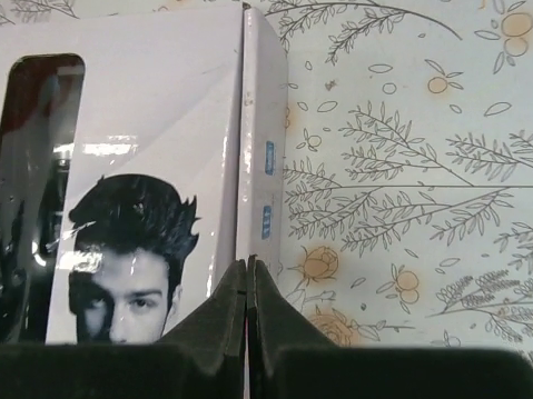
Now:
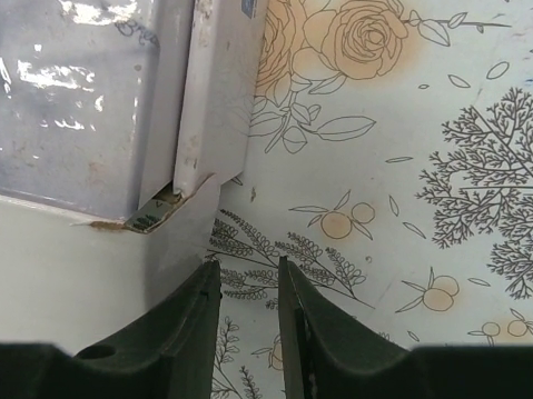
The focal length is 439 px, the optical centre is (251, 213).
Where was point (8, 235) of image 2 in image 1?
out of view
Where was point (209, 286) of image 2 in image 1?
on the gripper
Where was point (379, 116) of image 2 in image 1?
hidden
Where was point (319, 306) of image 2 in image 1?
on the gripper
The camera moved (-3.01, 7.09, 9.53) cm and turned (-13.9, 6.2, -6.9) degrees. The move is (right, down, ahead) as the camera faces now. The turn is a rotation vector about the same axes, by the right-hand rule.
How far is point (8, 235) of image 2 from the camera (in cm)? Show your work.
In image 1: out of view, so can't triangulate
Depth by eye ≈ 9.1 cm
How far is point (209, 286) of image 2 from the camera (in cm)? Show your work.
In image 1: it moves with the camera, so can't triangulate
Depth by eye ≈ 11.8 cm
